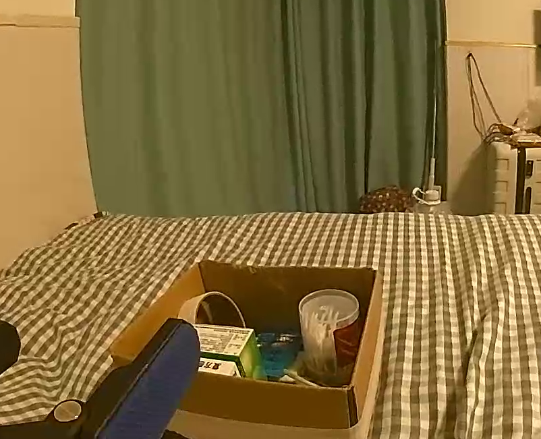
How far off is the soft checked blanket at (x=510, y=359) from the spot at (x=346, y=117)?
7.2 ft
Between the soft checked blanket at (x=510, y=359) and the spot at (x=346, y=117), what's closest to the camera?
The soft checked blanket at (x=510, y=359)
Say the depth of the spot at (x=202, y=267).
1.6 ft
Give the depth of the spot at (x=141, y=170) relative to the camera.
4.1 ft
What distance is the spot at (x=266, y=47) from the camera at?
7.0 ft
